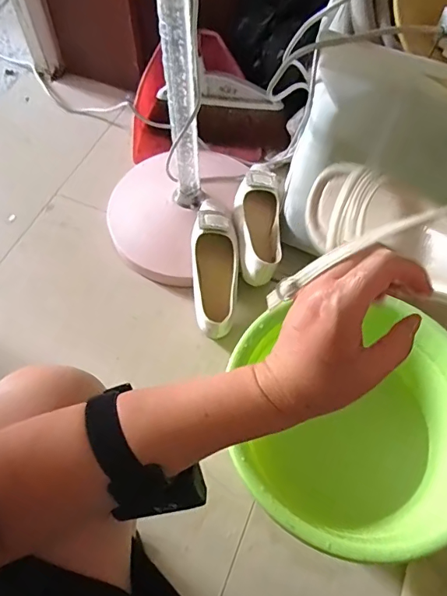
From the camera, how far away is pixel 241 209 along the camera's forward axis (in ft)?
2.771

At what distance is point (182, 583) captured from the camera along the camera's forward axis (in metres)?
0.618

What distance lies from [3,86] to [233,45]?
60.1cm

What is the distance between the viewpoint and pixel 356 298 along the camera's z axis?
0.262 m

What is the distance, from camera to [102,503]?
30.1cm

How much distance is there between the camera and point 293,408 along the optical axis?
0.284 meters

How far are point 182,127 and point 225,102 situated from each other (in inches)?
11.28

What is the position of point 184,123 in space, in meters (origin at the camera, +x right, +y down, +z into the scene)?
(-0.061, -0.276, 0.701)

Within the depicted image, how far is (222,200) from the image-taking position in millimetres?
888

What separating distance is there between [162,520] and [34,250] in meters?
0.541

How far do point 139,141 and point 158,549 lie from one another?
813 mm

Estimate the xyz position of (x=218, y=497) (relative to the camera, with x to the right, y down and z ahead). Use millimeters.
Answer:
(-8, 297, 661)

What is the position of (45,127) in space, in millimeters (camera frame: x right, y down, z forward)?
(-417, -399, 1041)

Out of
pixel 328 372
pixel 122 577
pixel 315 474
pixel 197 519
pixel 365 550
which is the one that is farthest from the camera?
pixel 315 474

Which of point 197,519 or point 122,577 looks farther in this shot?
point 197,519

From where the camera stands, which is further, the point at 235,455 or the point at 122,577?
the point at 235,455

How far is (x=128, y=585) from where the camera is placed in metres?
0.352

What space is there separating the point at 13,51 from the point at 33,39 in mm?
224

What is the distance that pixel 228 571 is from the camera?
2.046ft

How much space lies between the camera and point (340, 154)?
624mm

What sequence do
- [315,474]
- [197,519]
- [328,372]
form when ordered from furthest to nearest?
[315,474] > [197,519] > [328,372]

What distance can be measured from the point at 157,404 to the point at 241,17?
0.960 meters

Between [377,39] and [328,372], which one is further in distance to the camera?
[377,39]
